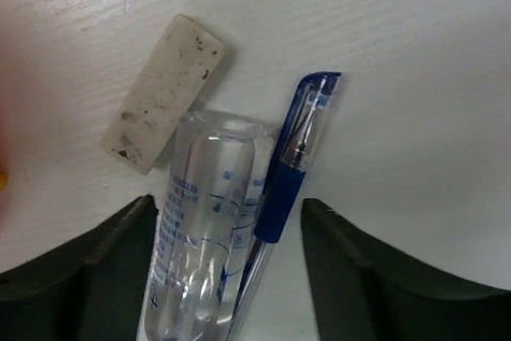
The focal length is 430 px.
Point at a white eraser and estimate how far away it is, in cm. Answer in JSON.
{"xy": [188, 53], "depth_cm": 14.2}
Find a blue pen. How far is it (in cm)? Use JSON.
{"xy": [308, 112], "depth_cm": 14.7}
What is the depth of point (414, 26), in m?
0.14
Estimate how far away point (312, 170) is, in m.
0.15
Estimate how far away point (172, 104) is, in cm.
14.7
